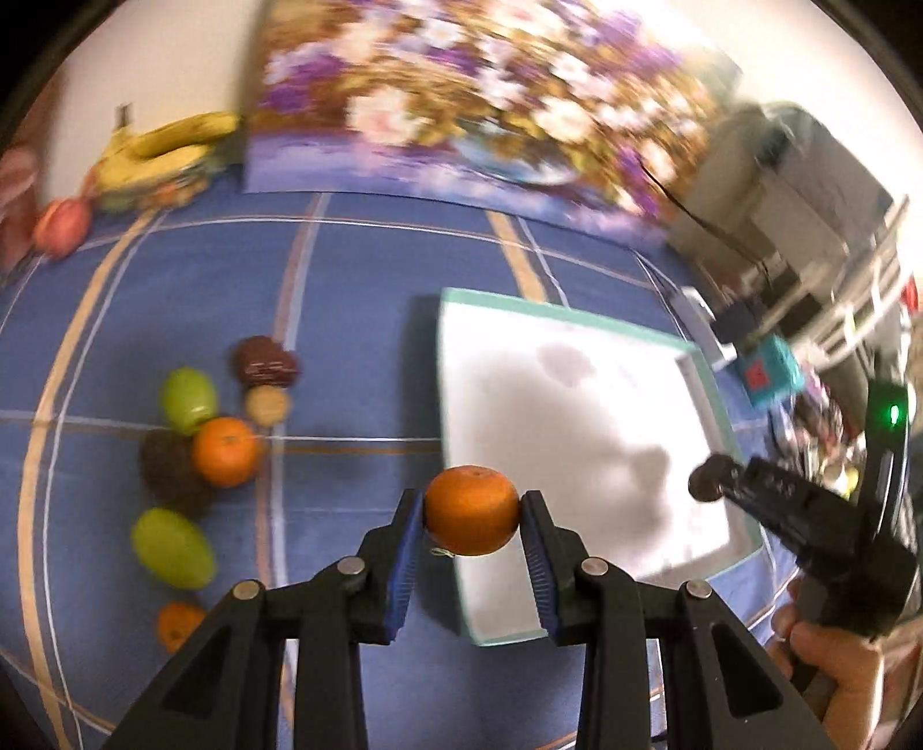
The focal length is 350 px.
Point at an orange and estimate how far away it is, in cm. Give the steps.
Location: (472, 503)
Edges: (471, 465), (471, 555)
Size in the image = 555 - 465 = 90 px
Physical size ≈ 3.0 cm
Depth = focal length · physical size / size in the image = 350 · 3.0 / 90 = 11.7 cm
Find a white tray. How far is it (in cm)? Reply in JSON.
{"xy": [597, 412], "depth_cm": 27.2}
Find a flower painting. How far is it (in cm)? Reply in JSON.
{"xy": [552, 110], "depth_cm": 29.2}
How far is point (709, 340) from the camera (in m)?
0.382
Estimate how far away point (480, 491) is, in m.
0.109
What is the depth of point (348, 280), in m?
0.263
